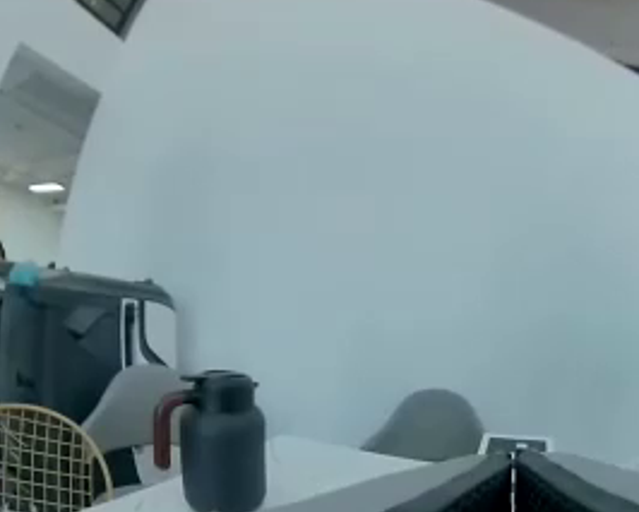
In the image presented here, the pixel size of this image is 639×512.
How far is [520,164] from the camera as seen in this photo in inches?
50.01

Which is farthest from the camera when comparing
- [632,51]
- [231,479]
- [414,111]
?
[632,51]

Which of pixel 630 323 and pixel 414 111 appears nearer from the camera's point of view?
pixel 630 323

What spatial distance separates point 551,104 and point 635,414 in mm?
1366

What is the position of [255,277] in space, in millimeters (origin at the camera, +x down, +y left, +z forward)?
(90, 272, 1674)

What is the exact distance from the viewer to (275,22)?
76.95 inches

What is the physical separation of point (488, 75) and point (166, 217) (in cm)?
167.4

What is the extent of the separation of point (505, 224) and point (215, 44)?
75.25 inches

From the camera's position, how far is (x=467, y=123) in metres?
1.39

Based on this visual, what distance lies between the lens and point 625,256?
3.407ft

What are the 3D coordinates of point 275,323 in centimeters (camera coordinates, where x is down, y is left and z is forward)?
(27.4, 18.9, 159.6)

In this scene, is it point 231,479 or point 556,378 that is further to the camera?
point 556,378

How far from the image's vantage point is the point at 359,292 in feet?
4.78

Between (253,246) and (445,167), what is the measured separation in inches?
34.99

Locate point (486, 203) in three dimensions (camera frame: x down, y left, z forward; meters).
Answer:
(-0.216, -0.623, 1.301)

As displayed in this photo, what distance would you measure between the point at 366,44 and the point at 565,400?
1828 millimetres

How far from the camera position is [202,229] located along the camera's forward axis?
6.074 feet

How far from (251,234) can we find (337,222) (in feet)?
1.35

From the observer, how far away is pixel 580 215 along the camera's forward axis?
3.736 feet

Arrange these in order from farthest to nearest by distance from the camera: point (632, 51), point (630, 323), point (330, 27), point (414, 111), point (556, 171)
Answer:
point (632, 51) → point (330, 27) → point (414, 111) → point (556, 171) → point (630, 323)

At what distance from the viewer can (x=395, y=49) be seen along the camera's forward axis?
1.61m

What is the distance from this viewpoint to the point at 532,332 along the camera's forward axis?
115.3cm
